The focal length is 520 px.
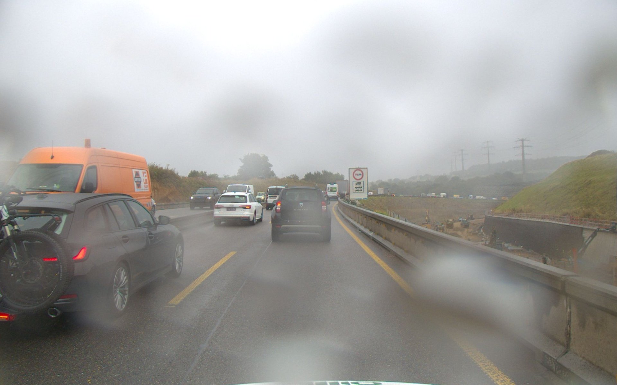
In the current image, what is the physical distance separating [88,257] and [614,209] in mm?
88466

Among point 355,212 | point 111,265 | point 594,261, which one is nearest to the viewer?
point 111,265

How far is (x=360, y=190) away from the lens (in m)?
34.4

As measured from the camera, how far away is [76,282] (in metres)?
4.88

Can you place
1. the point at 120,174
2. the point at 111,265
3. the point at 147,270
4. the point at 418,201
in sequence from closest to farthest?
the point at 111,265 < the point at 147,270 < the point at 120,174 < the point at 418,201

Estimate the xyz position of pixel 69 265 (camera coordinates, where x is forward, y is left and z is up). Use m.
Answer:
(5.08, 2.39, -0.71)

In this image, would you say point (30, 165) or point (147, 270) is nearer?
point (30, 165)

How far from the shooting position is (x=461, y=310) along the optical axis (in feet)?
21.9

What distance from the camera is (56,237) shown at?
15.5 ft

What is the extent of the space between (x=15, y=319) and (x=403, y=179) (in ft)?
101

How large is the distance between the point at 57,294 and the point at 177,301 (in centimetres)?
243

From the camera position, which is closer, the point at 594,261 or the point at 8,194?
the point at 8,194

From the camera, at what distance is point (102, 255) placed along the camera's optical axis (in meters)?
5.70

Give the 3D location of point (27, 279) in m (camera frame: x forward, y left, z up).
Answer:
(4.61, 2.55, -0.76)

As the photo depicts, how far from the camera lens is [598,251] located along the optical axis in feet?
240

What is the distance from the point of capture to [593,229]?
7579 centimetres

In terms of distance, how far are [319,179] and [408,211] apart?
617cm

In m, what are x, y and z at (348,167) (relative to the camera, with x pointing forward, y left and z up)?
(34.45, -2.29, 1.35)

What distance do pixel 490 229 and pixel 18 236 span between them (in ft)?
17.1

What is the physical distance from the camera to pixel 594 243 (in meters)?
75.0

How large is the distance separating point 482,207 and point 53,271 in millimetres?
4958

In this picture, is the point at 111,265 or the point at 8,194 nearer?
the point at 8,194

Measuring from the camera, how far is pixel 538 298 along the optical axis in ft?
16.5
